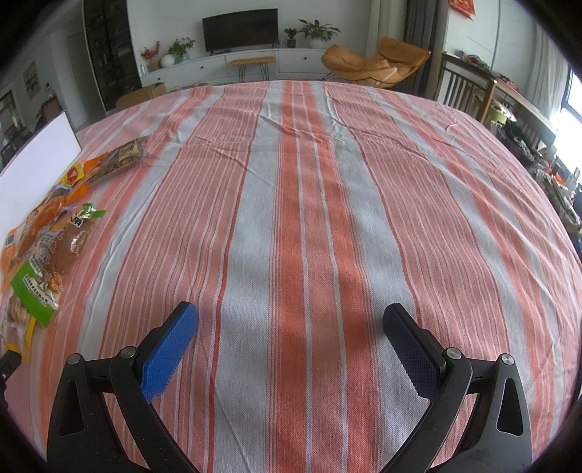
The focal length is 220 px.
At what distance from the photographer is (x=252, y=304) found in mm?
113

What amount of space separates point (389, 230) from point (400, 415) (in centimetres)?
11.4

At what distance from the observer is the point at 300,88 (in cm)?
32.9

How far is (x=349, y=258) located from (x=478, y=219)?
138 mm

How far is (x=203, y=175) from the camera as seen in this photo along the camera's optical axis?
0.589 feet

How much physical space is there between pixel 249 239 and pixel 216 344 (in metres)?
0.066

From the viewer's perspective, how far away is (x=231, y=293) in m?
0.117

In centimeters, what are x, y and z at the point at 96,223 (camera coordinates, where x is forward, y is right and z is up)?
(15.2, -17.7, 1.7)

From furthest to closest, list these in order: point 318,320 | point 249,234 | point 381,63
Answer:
point 381,63 → point 249,234 → point 318,320

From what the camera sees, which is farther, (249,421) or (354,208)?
(354,208)

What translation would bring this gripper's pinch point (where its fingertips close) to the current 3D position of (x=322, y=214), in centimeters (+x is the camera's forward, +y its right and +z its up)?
(2.1, 2.2, 5.5)

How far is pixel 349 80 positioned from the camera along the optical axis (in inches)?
49.23

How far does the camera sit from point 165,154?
0.684 ft

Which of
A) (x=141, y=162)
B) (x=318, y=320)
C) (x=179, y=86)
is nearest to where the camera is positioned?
(x=318, y=320)

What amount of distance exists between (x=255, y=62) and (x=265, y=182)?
236.5 cm

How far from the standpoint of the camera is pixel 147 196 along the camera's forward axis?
16.9cm

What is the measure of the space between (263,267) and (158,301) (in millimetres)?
66

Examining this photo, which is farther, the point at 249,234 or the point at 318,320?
the point at 249,234

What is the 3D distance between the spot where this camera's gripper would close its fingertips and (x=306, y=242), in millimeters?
38

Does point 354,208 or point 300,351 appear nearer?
point 300,351

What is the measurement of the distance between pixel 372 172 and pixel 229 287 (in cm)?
14.8

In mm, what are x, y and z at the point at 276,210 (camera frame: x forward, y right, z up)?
(152, -8, 21)

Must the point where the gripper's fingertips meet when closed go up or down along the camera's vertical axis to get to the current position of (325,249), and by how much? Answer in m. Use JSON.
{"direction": "up", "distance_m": 0.032}

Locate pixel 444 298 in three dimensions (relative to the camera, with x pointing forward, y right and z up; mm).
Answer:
(110, 95, -35)

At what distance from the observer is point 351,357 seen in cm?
9.6

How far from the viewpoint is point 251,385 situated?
0.088m

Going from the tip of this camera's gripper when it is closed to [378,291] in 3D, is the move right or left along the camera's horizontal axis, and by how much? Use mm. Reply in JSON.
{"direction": "right", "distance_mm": 49}
